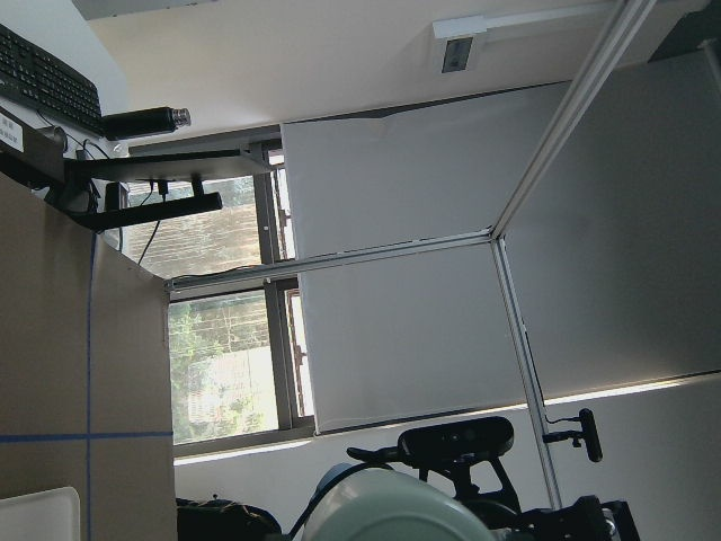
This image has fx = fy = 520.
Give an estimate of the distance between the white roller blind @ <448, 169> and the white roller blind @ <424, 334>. 37.2 inches.
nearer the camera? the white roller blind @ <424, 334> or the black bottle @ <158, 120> The black bottle.
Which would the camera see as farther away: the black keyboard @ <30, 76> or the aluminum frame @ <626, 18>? The black keyboard.
